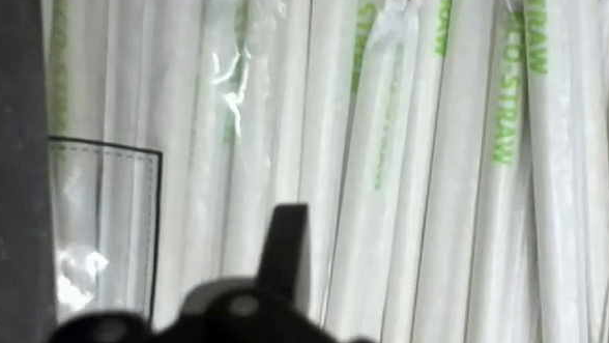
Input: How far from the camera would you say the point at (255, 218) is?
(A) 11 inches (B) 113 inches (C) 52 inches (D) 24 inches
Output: (A)
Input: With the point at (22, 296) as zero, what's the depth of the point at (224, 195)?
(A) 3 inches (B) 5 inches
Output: (A)
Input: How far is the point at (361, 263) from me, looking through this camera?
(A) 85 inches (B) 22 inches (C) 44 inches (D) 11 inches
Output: (D)
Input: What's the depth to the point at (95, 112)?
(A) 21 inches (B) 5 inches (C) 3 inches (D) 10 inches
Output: (D)
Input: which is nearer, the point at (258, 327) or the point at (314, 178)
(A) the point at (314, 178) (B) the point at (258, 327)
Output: (B)
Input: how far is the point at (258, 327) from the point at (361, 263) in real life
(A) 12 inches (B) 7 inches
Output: (B)
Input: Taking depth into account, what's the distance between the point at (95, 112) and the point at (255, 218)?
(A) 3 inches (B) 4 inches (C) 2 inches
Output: (A)
